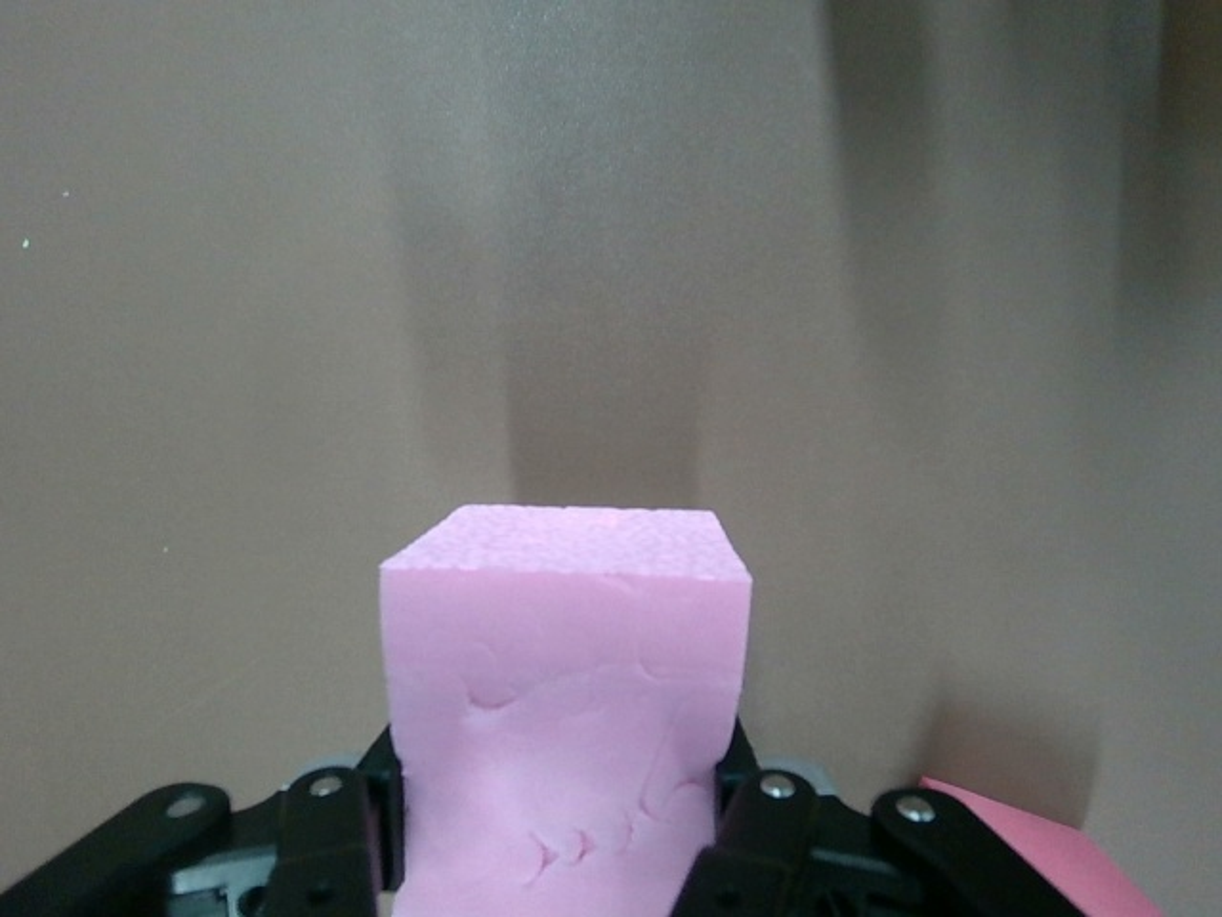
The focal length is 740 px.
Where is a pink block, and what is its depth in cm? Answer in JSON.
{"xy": [566, 644], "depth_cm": 11.9}
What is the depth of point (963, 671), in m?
0.249
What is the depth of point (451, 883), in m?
0.124
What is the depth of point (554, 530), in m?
0.152
